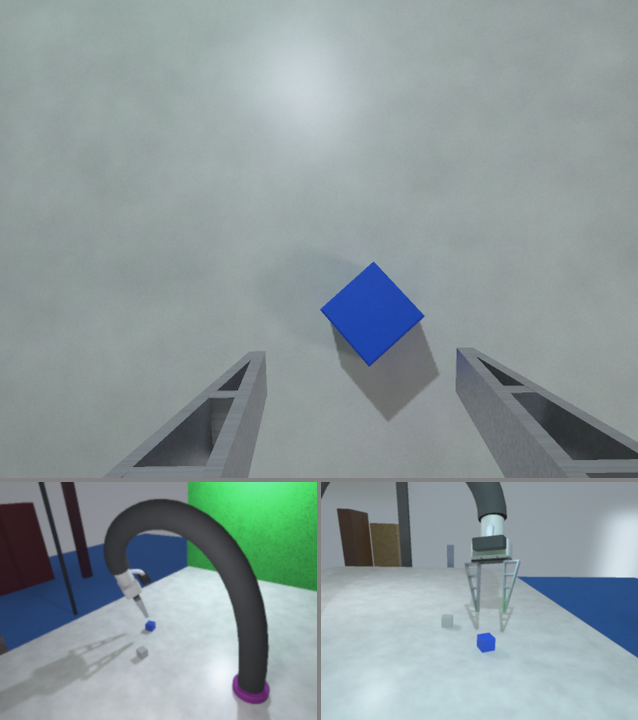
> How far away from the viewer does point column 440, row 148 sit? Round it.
21 cm.
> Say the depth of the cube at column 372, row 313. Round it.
17 cm.
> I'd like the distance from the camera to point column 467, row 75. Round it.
22 cm.
